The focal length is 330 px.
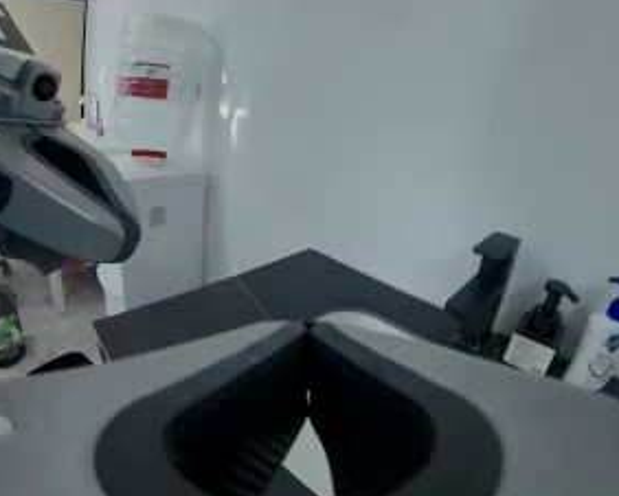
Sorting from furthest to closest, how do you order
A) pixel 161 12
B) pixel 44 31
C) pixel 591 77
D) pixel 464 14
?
pixel 44 31 > pixel 161 12 > pixel 464 14 > pixel 591 77

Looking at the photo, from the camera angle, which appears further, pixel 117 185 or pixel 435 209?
pixel 435 209

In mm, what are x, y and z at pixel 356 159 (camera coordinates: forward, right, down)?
(639, 95, -174)

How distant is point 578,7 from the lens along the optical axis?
0.996 feet

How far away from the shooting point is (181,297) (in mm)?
552

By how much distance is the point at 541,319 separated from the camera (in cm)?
42.5

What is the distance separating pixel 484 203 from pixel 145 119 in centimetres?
88.0

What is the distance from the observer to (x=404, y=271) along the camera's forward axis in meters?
0.64

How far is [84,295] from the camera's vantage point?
1.70 metres

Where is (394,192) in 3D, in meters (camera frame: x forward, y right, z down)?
(0.605, 0.159, -0.101)

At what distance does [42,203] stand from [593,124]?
581mm

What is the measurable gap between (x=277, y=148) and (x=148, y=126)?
0.41 metres

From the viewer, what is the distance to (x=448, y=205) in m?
0.54

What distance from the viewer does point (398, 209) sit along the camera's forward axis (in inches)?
24.05

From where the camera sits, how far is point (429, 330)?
545mm

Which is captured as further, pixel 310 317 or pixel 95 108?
pixel 95 108

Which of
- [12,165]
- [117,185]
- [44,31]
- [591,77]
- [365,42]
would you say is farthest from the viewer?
[44,31]

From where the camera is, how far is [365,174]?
63.7 centimetres

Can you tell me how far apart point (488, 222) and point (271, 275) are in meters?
0.40

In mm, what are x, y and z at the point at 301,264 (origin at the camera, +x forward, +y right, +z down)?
(713, -16, 35)

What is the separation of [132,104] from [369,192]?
2.320 ft

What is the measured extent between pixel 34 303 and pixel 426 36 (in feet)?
6.86

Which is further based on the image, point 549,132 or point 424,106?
point 424,106
